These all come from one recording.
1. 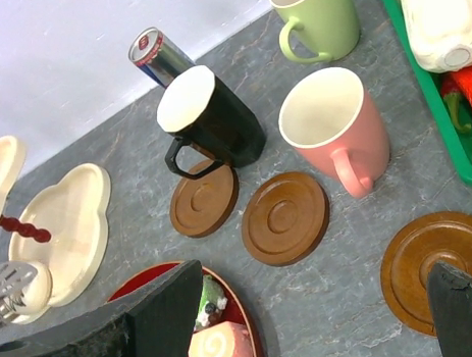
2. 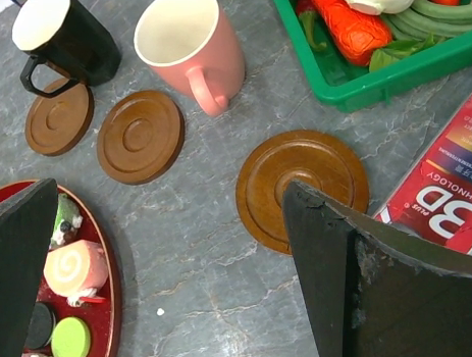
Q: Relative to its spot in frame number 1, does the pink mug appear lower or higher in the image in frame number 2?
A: higher
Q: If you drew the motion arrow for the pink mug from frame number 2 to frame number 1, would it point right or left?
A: right
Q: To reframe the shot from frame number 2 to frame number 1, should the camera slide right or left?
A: left
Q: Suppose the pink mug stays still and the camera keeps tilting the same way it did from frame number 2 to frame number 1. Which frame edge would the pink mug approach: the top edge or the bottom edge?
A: the bottom edge
